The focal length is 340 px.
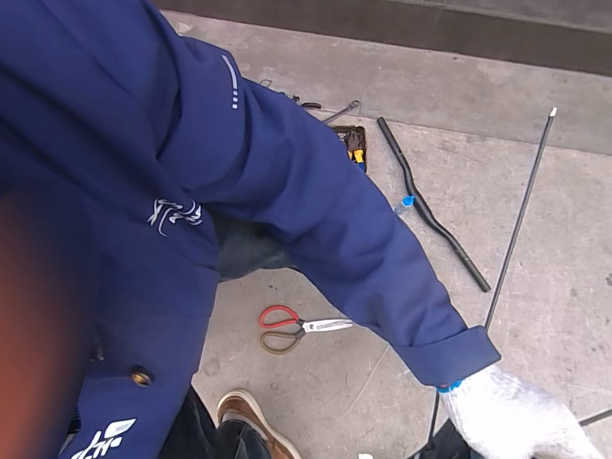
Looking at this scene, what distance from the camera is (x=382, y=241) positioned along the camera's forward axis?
0.317 m

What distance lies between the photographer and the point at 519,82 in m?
1.011

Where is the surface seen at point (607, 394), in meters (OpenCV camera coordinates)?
(0.746, 0.407, 0.836)

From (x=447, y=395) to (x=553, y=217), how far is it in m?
0.838

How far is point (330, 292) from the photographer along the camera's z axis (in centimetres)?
35.4

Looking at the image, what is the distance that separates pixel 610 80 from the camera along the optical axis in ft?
3.194

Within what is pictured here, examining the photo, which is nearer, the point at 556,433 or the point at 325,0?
the point at 556,433

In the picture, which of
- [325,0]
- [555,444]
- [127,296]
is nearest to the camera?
[127,296]

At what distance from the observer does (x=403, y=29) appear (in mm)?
997

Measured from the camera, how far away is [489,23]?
0.922 meters

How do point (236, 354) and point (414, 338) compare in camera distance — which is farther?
point (236, 354)

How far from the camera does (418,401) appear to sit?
33.42 inches

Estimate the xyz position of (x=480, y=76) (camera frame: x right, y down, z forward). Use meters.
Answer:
(0.532, -0.465, 1.028)

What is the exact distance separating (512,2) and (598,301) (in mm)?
816

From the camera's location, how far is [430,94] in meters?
1.019

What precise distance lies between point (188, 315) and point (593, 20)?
3.797ft

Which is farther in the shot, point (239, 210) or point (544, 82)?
point (544, 82)

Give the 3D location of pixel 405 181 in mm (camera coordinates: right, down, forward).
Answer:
(282, -137, 958)

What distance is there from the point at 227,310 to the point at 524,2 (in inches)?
44.11

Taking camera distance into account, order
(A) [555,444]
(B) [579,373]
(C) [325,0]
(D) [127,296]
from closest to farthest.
(D) [127,296]
(A) [555,444]
(B) [579,373]
(C) [325,0]

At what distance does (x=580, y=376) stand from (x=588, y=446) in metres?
0.771

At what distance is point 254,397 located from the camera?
2.774 ft

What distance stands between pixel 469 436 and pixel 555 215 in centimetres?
85.5
